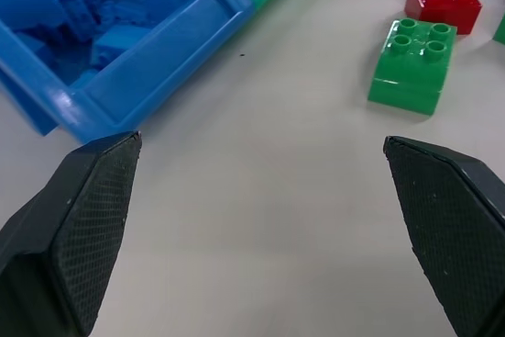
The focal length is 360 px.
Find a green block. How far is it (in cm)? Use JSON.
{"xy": [414, 61], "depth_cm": 18.0}
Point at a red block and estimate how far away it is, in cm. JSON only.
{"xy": [446, 2], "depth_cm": 21.3}
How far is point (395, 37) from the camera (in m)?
0.191
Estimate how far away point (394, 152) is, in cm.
9.7
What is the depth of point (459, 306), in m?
0.069
